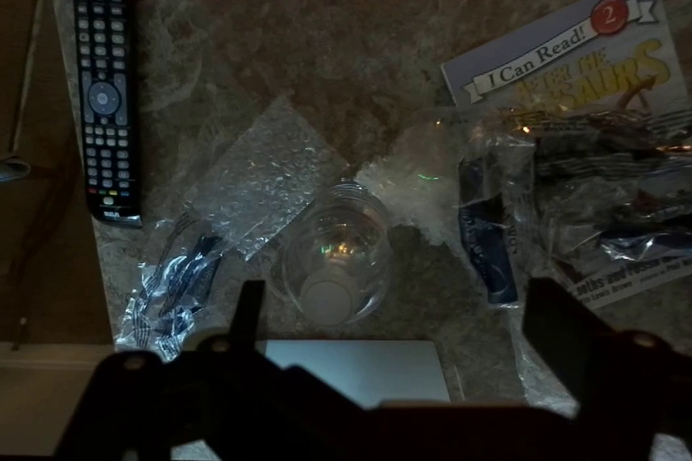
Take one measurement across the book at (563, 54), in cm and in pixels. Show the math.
Actual size ≈ 15.4 cm
Opposite edges: (458, 56), (676, 52)
Size in pixels = √((676 − 458)² + (56 − 52)²) = 218 px
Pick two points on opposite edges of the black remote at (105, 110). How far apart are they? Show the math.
Actual size ≈ 4.6 cm
Opposite edges: (81, 111), (134, 109)
Size in pixels = √((134 − 81)² + (111 − 109)²) = 53 px
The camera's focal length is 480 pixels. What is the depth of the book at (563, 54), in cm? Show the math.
Distance from the camera = focal length × actual size ÷ size in pixels = 480 × 15.4 ÷ 218 = 33.9 cm
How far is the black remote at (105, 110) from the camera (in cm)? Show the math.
Distance from the camera = focal length × actual size ÷ size in pixels = 480 × 4.6 ÷ 53 = 41.7 cm
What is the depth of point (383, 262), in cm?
27.6
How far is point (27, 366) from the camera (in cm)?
119.2
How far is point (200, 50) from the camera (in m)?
0.403
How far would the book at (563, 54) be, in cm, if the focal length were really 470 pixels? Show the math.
Distance from the camera = focal length × actual size ÷ size in pixels = 470 × 15.4 ÷ 218 = 33.2 cm
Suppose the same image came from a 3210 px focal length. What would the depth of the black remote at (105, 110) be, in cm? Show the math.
Distance from the camera = focal length × actual size ÷ size in pixels = 3210 × 4.6 ÷ 53 = 278.6 cm
